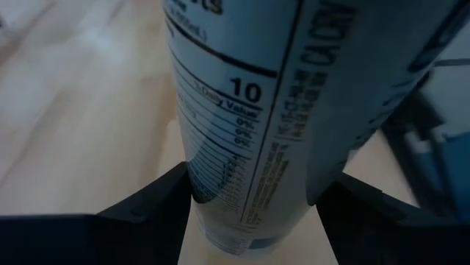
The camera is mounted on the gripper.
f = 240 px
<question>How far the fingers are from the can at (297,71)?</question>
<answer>approx 7 cm</answer>
